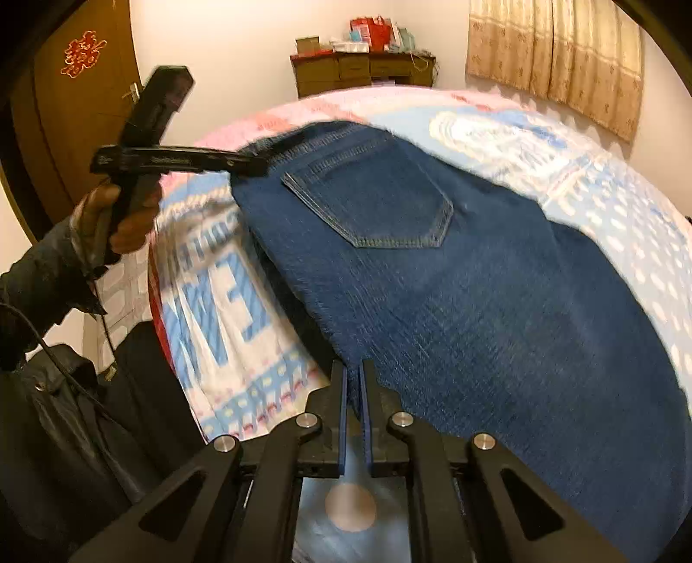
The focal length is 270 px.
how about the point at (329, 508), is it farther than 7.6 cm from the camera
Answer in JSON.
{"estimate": true}
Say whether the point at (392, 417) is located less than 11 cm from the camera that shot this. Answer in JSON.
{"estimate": true}
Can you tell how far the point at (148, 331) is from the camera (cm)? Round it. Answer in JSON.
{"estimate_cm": 24}
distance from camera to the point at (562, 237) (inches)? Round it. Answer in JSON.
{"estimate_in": 7}
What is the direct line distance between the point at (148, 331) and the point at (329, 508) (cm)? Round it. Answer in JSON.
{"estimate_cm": 26}
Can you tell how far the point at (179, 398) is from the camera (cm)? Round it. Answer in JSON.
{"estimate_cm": 19}
